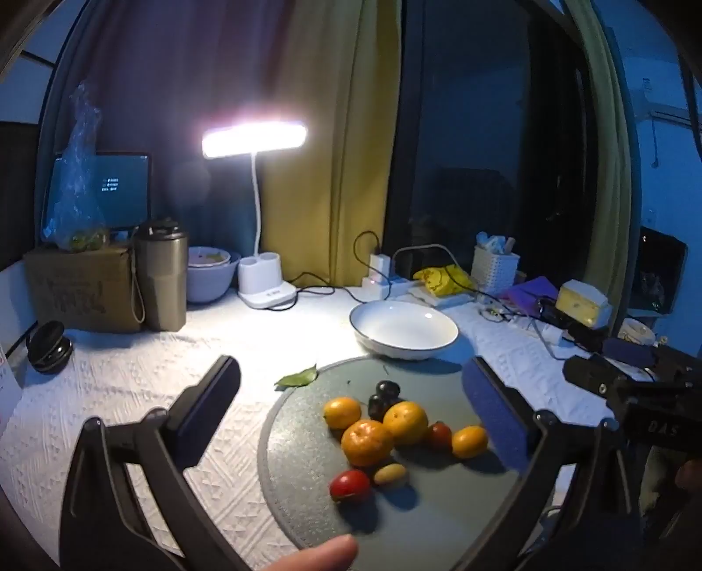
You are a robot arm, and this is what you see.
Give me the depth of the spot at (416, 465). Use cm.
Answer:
20.2cm
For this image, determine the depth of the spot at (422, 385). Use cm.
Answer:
31.7cm
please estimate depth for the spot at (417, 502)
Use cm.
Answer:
16.4cm
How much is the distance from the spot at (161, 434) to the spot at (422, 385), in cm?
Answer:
31.3cm
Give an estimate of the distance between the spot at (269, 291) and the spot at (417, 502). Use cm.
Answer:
44.2cm
